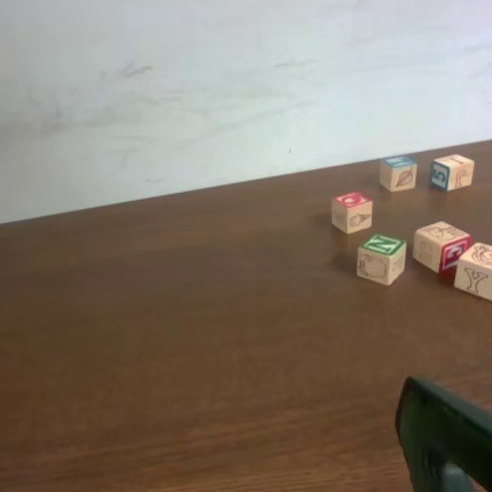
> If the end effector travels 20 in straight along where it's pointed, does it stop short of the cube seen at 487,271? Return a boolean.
False
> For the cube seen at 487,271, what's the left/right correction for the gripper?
The lateral move that lines the hand up with the cube seen at 487,271 is 230 mm to the right.
